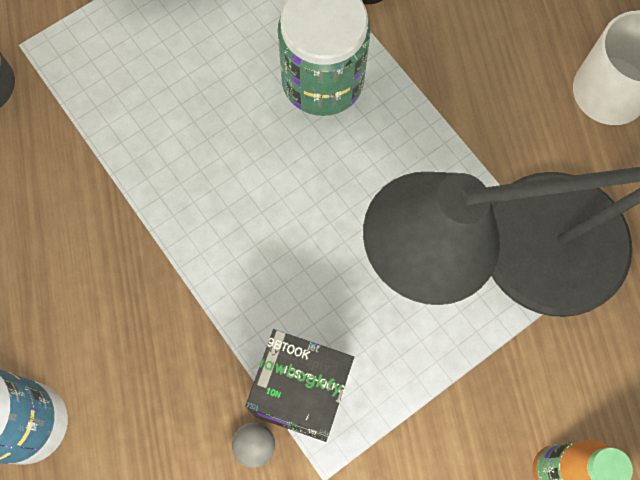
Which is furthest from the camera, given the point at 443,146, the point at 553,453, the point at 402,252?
the point at 443,146

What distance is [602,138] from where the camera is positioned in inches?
33.29

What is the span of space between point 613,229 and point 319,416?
0.37 m

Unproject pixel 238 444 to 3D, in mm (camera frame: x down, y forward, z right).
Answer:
(184, 719, -73)

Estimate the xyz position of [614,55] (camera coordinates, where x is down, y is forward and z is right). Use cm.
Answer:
(-19.9, 86.4, 31.8)

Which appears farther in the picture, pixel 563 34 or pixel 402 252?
pixel 563 34

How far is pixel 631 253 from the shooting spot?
2.607 ft

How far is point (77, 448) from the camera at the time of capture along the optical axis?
75.1 centimetres

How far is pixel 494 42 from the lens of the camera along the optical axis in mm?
877

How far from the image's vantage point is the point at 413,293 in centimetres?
64.5

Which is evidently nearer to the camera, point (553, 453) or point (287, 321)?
point (553, 453)

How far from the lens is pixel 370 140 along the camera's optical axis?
33.16 inches

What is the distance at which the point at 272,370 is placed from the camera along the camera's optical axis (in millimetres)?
647

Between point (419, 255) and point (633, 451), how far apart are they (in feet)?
1.05

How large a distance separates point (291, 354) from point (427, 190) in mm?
174

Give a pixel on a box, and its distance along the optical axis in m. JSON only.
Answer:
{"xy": [299, 385], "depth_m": 0.644}

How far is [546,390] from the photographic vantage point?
2.526ft

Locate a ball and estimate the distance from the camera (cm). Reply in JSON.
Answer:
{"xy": [253, 445], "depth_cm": 71.5}

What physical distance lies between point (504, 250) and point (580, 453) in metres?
0.22
